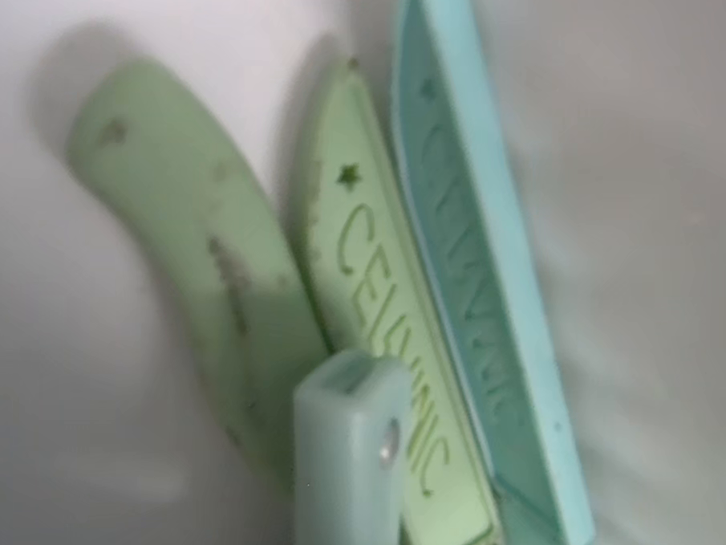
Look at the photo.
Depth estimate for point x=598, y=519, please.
About 9.3 cm.
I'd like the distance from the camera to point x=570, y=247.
About 7.5 cm.
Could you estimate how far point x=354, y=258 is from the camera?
About 7.8 cm.
